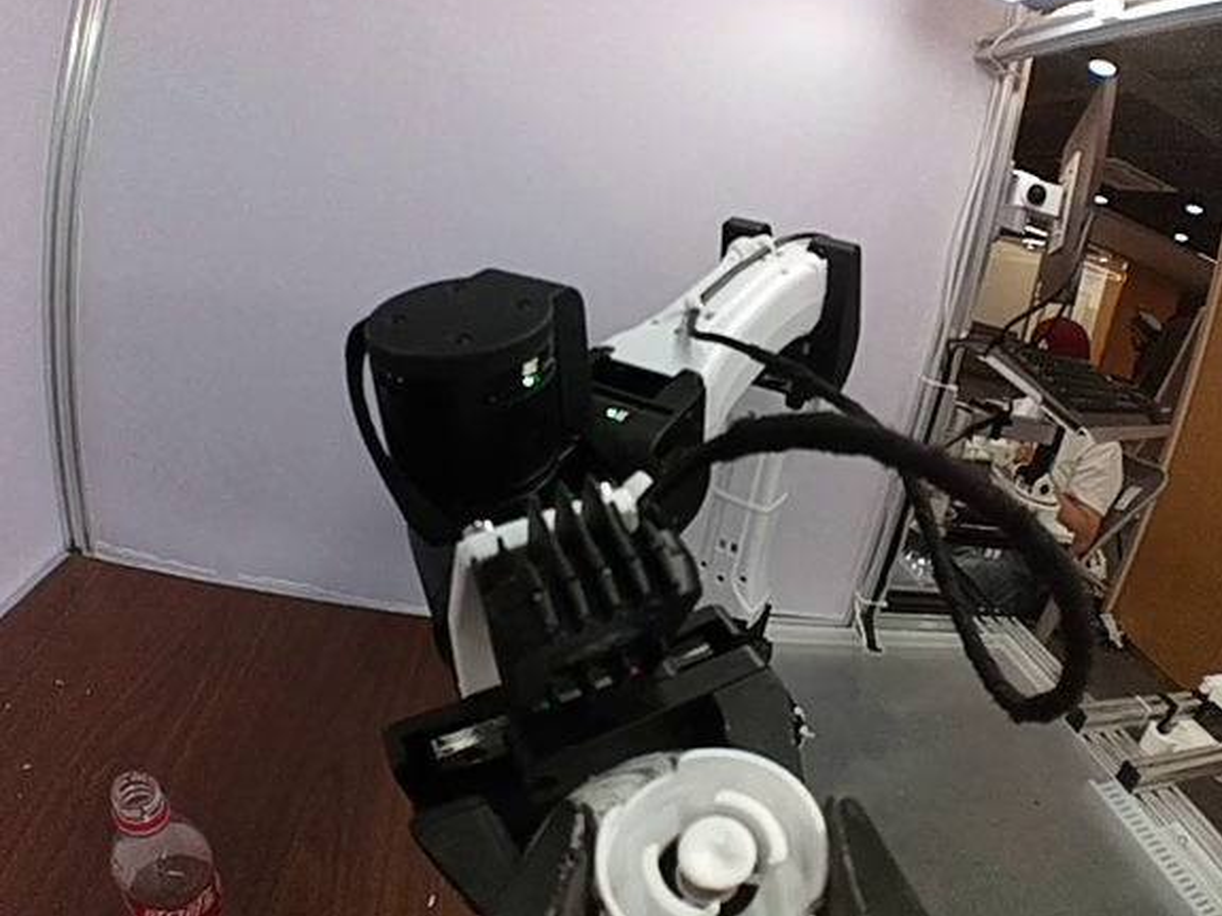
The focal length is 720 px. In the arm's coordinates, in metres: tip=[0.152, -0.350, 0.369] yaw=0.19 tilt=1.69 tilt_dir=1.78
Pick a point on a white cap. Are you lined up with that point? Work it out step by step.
White cap: pixel (713, 857)
Where the gripper would land, going straight down: (706, 833)
Error right in the picture ≈ -0.001 m
Error up in the picture ≈ -0.015 m
Picture right, in the arm's axes = (cos(yaw), sin(yaw)) = (cos(0.19), sin(0.19)) = (0.982, 0.189)
Picture up, in the arm's axes = (-sin(yaw), cos(yaw)) = (-0.189, 0.982)
Move = error right × picture right + error up × picture up = -0.001 × (0.982, 0.189) + (-0.015) × (-0.189, 0.982) = (0.002, -0.015) m
New position = tip + move = (0.152, -0.350) + (0.002, -0.015) = (0.154, -0.365) m
Length of the move = √(0.002² + (-0.015)²) = 0.015 m
Lined up (within 0.02 m)? 0.015 < 0.02, so yes
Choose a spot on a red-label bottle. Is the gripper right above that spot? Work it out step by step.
Red-label bottle: pixel (160, 868)
Where the gripper would land, going straight down: (706, 833)
Error right in the picture ≈ -0.237 m
Error up in the picture ≈ 0.105 m (as if seen from straight overhead; perspective puts the point's pixel below the landing spot)
Picture right, in the arm's axes = (cos(yaw), sin(yaw)) = (cos(0.19), sin(0.19)) = (0.982, 0.189)
Picture up, in the arm's axes = (-sin(yaw), cos(yaw)) = (-0.189, 0.982)
Move = error right × picture right + error up × picture up = -0.237 × (0.982, 0.189) + 0.105 × (-0.189, 0.982) = (-0.253, 0.058) m
New position = tip + move = (0.152, -0.350) + (-0.253, 0.058) = (-0.101, -0.292) m
Length of the move = √((-0.253)² + 0.058²) = 0.260 m
Lined up (within 0.02 m)? 0.260 ≥ 0.02, so no
